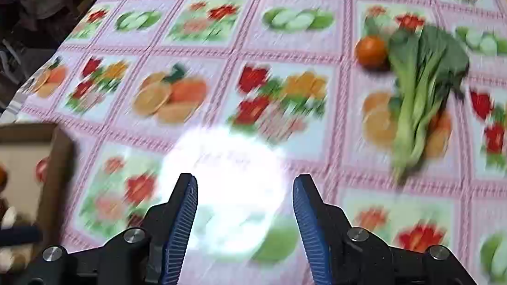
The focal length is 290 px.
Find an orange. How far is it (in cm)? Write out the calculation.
Position in the image: (152, 97)
Edges: (136, 113), (165, 83)
Apparent size = √((165 - 136)² + (113 - 83)²) = 42 px
Actual size ≈ 4.7 cm
Depth = focal length × actual size / apparent size = 290 × 4.7 / 42 = 32.5 cm
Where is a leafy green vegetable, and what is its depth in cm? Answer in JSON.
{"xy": [429, 64], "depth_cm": 23.2}
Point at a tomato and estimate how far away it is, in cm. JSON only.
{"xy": [370, 51], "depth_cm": 25.0}
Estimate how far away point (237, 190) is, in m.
0.229
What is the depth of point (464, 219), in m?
0.165
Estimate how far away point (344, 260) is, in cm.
7.0
